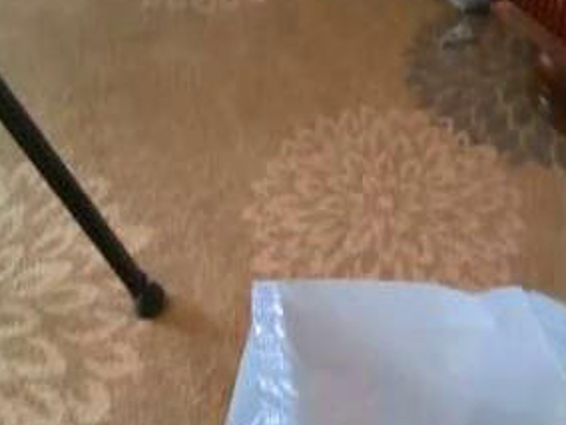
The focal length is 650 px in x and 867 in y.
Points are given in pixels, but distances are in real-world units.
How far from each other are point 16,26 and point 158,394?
63.6 centimetres

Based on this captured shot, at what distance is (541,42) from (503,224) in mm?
186

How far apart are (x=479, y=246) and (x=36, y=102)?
2.003 ft

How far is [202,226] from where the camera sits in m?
0.772

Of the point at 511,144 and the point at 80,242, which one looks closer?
the point at 80,242

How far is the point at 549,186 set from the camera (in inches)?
30.98

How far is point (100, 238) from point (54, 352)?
10.7 centimetres

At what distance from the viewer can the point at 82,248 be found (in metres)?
0.758

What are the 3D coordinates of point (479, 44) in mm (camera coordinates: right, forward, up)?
(307, 1003, 195)

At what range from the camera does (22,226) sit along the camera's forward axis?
2.575 feet

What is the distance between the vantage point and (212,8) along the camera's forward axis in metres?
1.097

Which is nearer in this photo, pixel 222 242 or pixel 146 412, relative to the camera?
pixel 146 412

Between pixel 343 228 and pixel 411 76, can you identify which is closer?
pixel 343 228

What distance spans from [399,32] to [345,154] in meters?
0.262

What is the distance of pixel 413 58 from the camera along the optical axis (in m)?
0.984

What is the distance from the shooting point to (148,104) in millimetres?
932

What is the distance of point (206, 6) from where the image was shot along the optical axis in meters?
1.104

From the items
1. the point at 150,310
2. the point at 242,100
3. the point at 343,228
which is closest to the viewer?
the point at 150,310

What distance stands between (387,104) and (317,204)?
0.193 m

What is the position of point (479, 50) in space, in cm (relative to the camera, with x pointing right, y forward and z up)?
(30.3, 99.2, 18.6)

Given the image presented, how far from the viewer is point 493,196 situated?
0.778 m

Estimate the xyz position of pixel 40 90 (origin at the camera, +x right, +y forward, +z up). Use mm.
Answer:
(-328, 964, 122)

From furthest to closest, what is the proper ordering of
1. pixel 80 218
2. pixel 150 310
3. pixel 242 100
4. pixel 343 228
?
pixel 242 100, pixel 343 228, pixel 150 310, pixel 80 218
